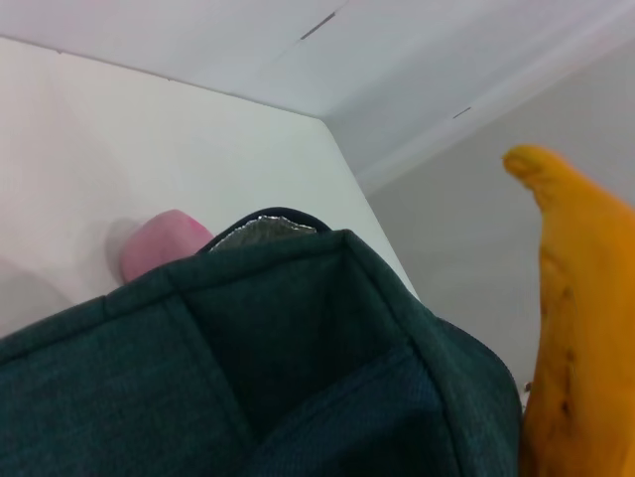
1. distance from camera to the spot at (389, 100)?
approximately 3.1 feet
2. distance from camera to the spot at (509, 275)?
approximately 5.0 feet
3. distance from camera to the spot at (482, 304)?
approximately 5.1 feet
